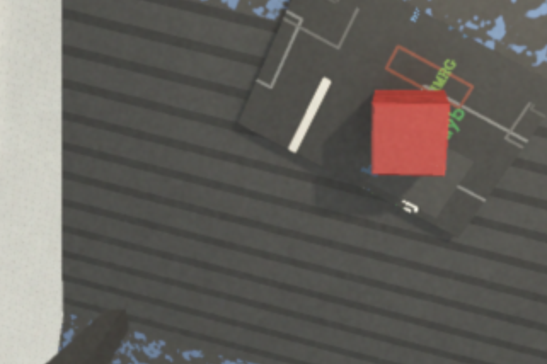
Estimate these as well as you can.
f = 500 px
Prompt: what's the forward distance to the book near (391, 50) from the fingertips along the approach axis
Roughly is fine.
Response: around 22 cm

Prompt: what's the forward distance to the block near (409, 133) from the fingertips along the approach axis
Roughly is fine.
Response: around 18 cm

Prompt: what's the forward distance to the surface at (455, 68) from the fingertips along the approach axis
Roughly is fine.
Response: around 22 cm

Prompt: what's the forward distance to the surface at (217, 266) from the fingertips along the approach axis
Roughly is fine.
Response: around 25 cm

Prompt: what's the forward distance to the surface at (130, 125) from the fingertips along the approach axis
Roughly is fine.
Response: around 25 cm

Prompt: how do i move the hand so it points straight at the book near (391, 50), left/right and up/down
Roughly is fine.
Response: 3 cm to the right / 3 cm up

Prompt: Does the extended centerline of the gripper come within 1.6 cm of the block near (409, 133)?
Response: no

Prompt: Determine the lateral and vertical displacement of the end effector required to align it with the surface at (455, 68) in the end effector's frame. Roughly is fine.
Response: 7 cm to the right / 2 cm up

